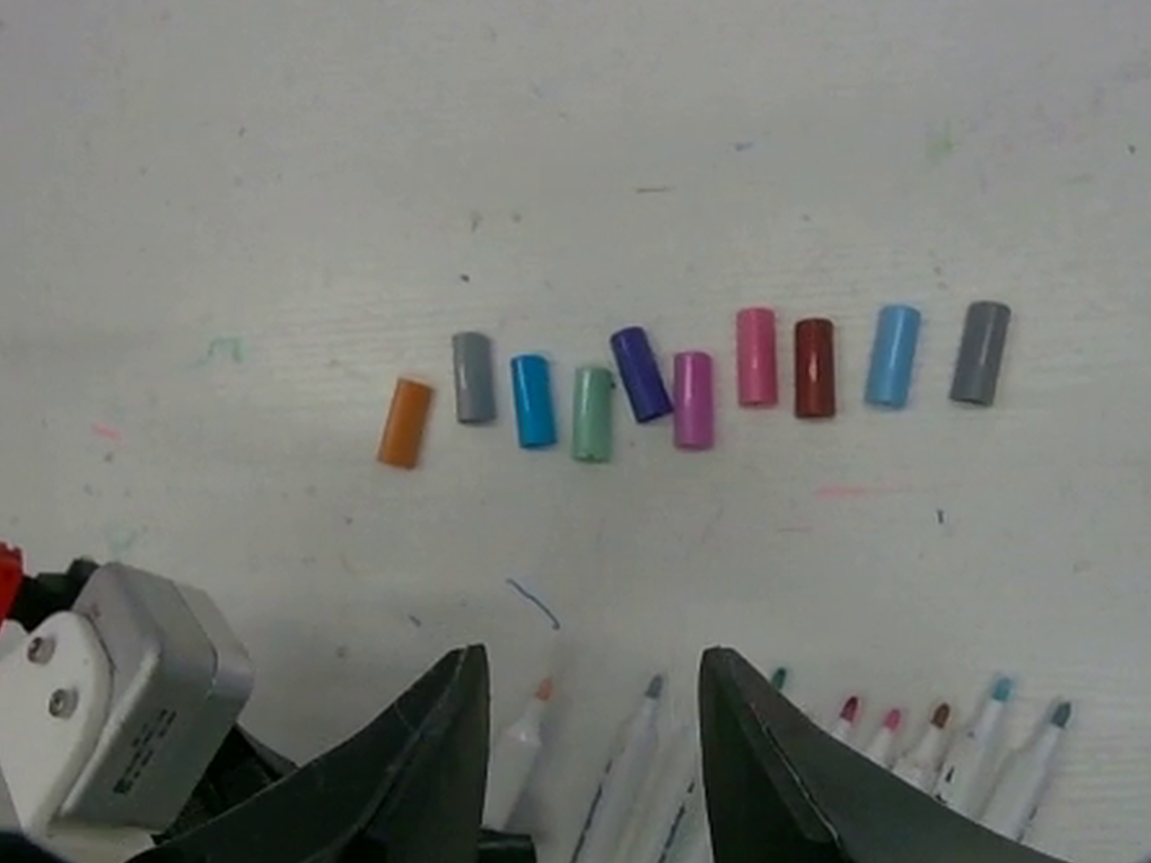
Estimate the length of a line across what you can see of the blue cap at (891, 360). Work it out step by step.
Actual size ≈ 3.0 cm
Edge pixels: (884, 405), (900, 307)
Size in pixels = √((900 - 884)² + (405 - 307)²) = 99 px
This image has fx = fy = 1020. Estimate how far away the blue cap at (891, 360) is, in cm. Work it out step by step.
Depth = focal length × actual size / size in pixels = 1020 × 3.0 / 99 = 30.9 cm
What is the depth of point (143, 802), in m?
0.197
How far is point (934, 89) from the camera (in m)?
0.318
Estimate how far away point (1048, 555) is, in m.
0.309
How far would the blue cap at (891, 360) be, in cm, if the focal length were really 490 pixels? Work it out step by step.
Depth = focal length × actual size / size in pixels = 490 × 3.0 / 99 = 14.8 cm
